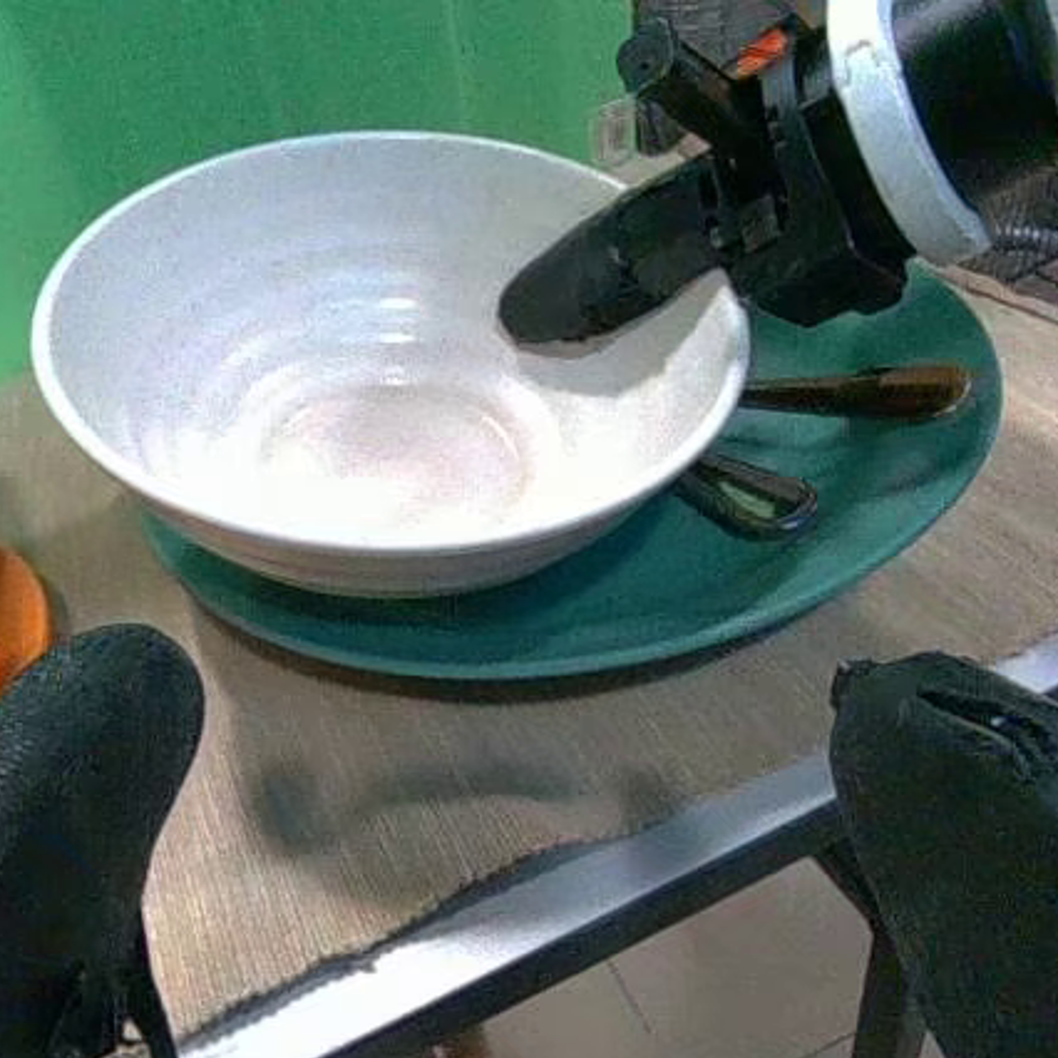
The white bowl less wide than 4.2in? (Y/N)
N
i need the depth for the white bowl
About 11in
